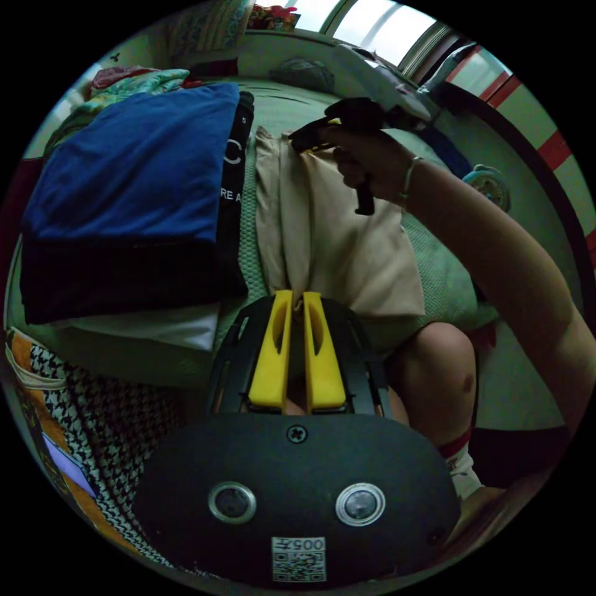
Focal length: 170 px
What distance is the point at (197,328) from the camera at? The point at (197,328) sits 8.5 inches from the camera.
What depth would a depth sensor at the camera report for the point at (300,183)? The camera depth at the point at (300,183) is 11.8 inches.
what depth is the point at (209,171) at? From where the picture was taken, the point at (209,171) is about 6.9 inches away.
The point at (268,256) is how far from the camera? In this image, the depth of the point at (268,256) is roughly 10.8 inches.
